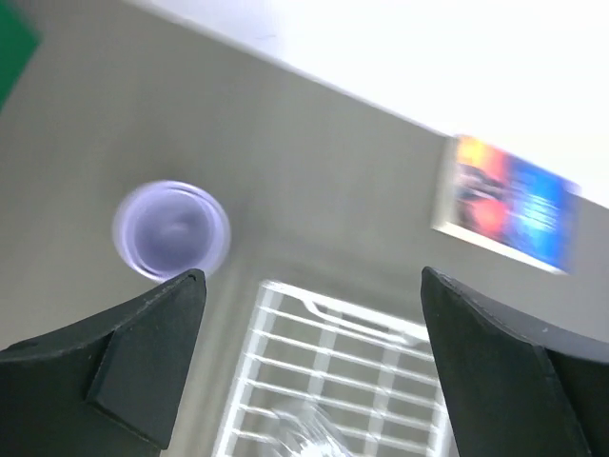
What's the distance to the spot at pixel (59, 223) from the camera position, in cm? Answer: 41.0 centimeters.
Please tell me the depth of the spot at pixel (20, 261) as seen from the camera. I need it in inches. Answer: 15.6 inches.
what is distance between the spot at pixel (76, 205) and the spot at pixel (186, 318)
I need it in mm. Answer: 368 millimeters.
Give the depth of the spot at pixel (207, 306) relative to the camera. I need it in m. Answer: 0.441 meters.
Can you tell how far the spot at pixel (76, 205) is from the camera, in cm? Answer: 41.7 centimeters.
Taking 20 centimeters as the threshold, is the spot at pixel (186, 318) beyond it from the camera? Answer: No.
